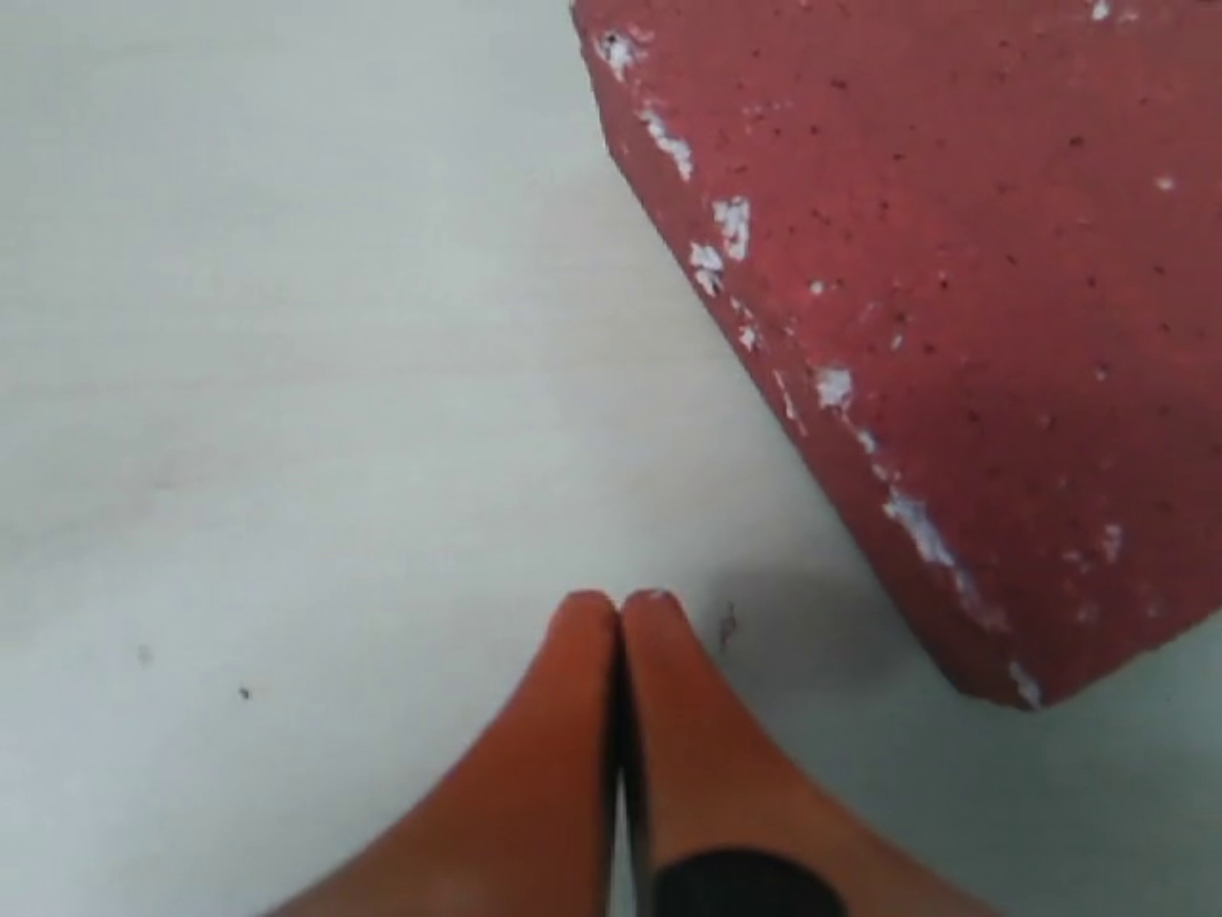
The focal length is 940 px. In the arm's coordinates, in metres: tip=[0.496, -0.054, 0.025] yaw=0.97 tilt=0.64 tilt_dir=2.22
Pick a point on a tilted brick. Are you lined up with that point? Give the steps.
Tilted brick: at (955, 287)
Where the gripper would land if lowered vertically: (557, 663)
Offset right in the image ≈ 0.040 m
Offset up in the image ≈ 0.048 m
Image right, in the arm's axes = (cos(yaw), sin(yaw)) = (cos(0.97), sin(0.97)) = (0.565, 0.825)
Image up, in the arm's axes = (-sin(yaw), cos(yaw)) = (-0.825, 0.565)
Move = offset right × image right + offset up × image up = 0.040 × (0.565, 0.825) + 0.048 × (-0.825, 0.565) = (-0.017, 0.060) m
Target = tip + move = (0.496, -0.054) + (-0.017, 0.060) = (0.479, 0.006) m
Distance to move = √((-0.017)² + 0.060²) = 0.062 m
Lined up (within 0.02 m)? 0.062 ≥ 0.02, so no
